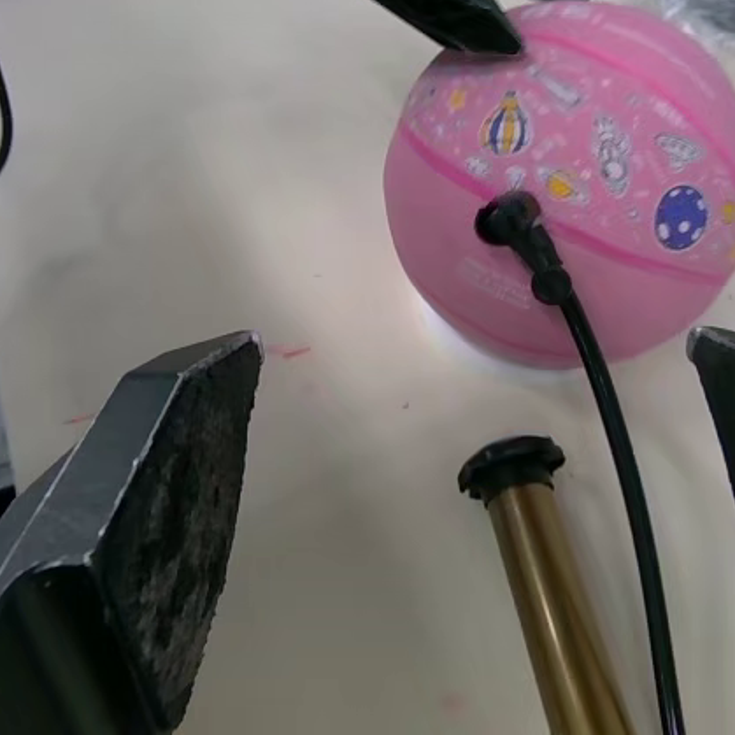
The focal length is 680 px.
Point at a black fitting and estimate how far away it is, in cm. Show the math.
Pixel: (516, 462)
Edges: (458, 482), (562, 453)
Apparent span = sqrt((562 - 458)^2 + (482 - 453)^2) = 108 px
Actual span: about 4.8 cm
Distance = focal length * actual span / apparent span = 680 * 4.8 / 108 = 30.2 cm
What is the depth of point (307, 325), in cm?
36.9
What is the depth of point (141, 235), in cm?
39.8
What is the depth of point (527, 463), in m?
0.290
